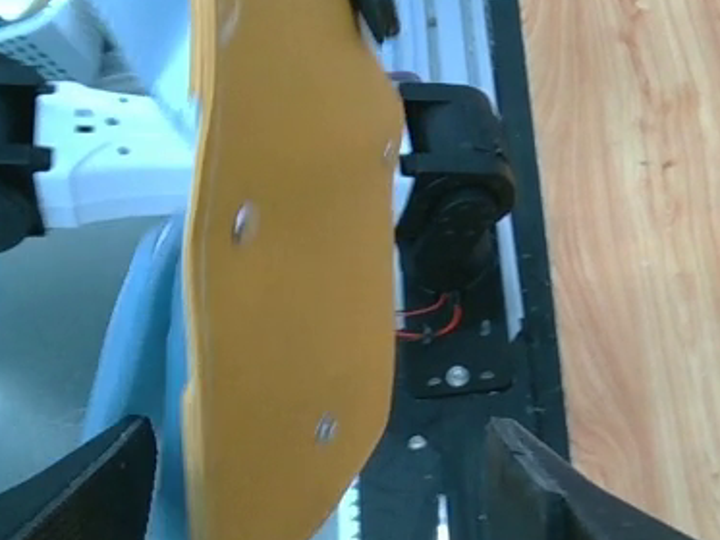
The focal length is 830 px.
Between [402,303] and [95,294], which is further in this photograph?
[95,294]

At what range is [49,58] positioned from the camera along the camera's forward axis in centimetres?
72.6

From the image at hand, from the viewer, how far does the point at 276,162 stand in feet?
0.449

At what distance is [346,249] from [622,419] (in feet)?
1.249

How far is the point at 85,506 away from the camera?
107 millimetres

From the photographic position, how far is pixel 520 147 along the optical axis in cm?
63.4

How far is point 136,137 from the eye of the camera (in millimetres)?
425

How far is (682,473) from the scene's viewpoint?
48.2 centimetres

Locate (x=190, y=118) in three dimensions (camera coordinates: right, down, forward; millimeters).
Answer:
(-25, -22, 125)

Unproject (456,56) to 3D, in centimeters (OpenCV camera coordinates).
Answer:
(7.8, -17.2, 68.7)

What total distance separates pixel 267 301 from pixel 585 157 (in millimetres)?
509

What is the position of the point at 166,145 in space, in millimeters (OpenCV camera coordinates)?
(-98, -63, 428)

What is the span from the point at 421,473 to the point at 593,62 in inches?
13.54

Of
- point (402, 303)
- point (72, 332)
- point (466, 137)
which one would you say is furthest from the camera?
point (72, 332)

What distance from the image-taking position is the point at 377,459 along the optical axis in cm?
53.1

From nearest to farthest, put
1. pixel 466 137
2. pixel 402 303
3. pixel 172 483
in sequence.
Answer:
pixel 172 483, pixel 466 137, pixel 402 303

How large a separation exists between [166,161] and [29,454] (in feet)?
1.003

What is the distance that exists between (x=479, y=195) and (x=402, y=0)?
333 mm

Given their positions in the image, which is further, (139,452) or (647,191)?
(647,191)

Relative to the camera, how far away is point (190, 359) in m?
0.121

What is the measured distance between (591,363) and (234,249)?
0.443 meters

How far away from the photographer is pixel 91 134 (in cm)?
42.0

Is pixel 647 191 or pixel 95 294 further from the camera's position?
pixel 95 294
